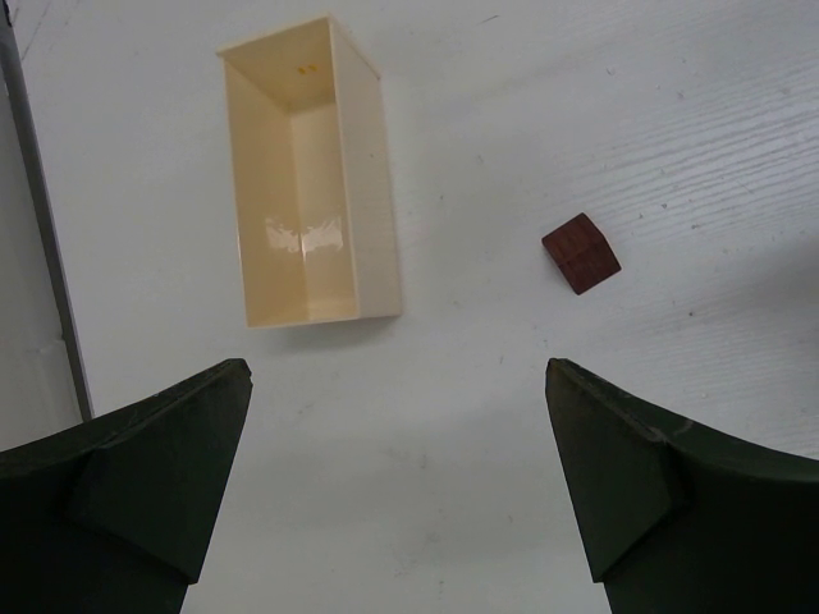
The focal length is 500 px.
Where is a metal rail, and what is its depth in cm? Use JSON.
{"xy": [45, 243], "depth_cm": 46.2}
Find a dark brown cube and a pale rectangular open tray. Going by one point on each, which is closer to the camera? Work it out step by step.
Dark brown cube: pixel (580, 252), depth ≈ 28.0 cm
Pale rectangular open tray: pixel (307, 179), depth ≈ 35.1 cm
Comparison: 28.0 < 35.1
Closer: dark brown cube
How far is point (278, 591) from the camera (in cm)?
36.9
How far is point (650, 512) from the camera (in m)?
0.084
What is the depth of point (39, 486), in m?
0.069
